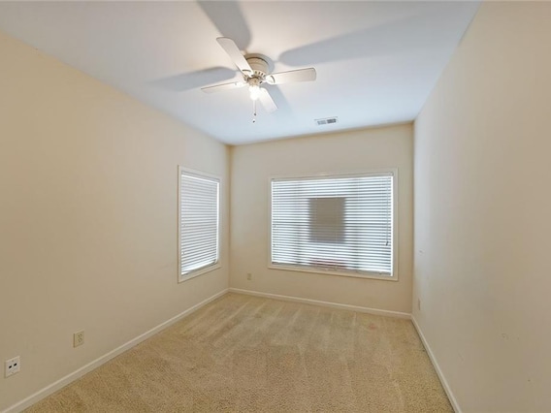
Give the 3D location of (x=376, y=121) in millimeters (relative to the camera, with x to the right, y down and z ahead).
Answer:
(1331, -1119, 3120)

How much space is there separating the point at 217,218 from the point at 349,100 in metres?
2.61

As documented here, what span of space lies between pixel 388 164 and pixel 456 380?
2.42m

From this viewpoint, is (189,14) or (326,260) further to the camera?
(326,260)

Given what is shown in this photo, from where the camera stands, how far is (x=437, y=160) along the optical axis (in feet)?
7.09

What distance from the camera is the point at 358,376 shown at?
6.74 ft

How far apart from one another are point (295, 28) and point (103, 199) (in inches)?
85.3

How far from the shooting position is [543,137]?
0.93 meters

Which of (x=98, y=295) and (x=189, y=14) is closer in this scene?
(x=189, y=14)

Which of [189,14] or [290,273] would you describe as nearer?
[189,14]

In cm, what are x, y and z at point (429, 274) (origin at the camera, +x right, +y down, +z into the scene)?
(154, 69, 239)

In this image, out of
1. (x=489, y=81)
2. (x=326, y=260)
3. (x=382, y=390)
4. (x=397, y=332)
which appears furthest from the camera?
(x=326, y=260)

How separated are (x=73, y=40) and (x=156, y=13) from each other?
742 mm

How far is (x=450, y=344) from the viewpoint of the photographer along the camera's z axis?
1828 mm

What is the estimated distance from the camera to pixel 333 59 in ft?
6.08

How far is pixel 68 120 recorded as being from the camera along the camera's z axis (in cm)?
190

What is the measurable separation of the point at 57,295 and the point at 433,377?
319 cm

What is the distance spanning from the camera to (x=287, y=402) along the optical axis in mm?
1767

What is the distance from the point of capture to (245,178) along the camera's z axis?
4079 millimetres

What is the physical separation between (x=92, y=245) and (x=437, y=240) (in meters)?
3.11

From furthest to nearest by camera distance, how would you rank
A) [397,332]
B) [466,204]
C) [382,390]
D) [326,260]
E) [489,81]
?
[326,260], [397,332], [382,390], [466,204], [489,81]

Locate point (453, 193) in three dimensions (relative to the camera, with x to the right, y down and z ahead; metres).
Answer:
(1.33, -0.10, 1.78)

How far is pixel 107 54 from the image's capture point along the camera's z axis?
1776mm
